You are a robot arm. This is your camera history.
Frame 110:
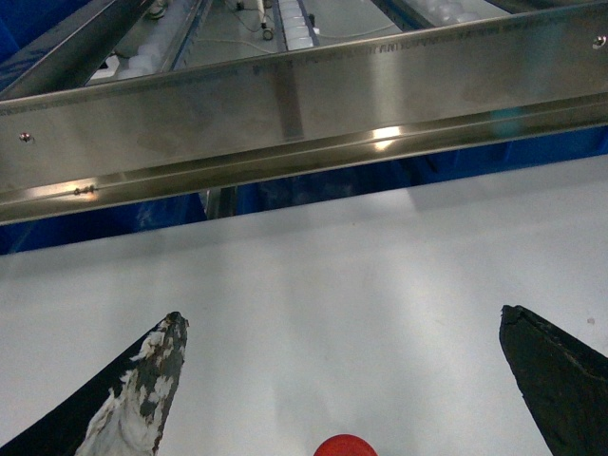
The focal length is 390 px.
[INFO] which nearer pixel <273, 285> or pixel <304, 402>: pixel <304, 402>
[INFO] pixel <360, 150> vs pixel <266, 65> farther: pixel <360, 150>
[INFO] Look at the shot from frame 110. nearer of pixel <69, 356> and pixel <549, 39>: pixel <549, 39>
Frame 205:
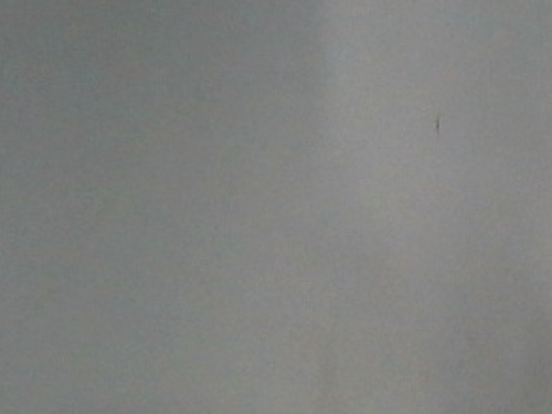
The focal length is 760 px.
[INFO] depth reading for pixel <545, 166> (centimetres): 13.6
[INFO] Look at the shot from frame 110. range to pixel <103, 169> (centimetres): 28.8
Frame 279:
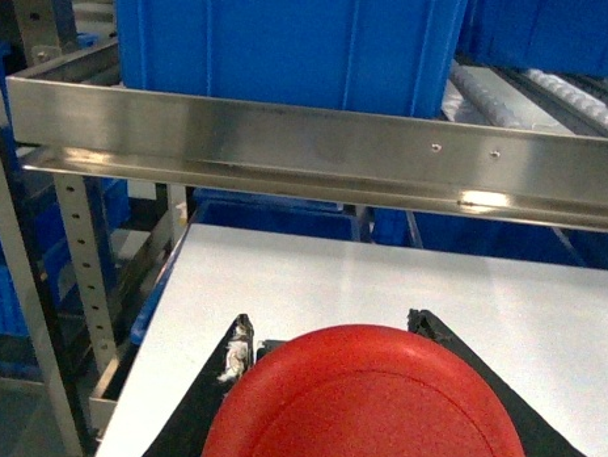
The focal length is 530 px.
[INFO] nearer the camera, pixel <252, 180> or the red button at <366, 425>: red button at <366, 425>
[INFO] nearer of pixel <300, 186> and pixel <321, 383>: pixel <321, 383>
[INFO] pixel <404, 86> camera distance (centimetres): 49.8
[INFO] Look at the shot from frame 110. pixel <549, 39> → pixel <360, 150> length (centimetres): 14.7
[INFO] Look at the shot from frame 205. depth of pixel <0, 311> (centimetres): 14.1
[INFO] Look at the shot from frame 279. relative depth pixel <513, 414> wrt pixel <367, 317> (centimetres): -47.0
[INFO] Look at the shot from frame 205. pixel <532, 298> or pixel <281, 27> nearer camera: pixel <532, 298>
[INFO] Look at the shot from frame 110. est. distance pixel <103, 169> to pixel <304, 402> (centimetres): 23.0
